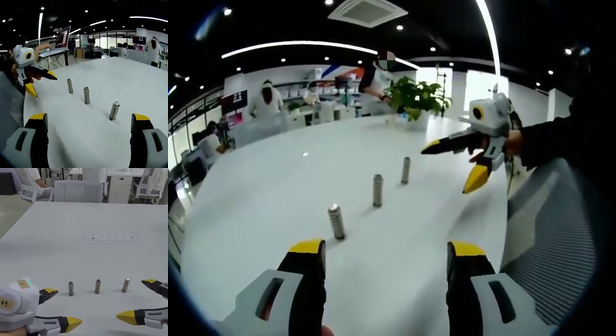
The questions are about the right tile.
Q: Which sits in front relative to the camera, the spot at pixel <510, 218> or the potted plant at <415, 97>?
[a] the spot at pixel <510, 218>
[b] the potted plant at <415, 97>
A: [a]
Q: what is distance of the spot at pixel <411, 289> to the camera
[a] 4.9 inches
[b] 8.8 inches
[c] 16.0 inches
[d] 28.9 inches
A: [a]
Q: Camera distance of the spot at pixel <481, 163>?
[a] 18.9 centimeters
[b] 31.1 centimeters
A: [a]
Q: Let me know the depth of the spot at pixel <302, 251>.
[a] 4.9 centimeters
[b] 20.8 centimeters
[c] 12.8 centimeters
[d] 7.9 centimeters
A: [d]
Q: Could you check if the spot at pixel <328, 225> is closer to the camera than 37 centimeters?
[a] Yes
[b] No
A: [a]
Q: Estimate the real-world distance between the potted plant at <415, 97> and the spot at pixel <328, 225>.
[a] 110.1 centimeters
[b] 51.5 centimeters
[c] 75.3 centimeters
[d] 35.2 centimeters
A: [c]
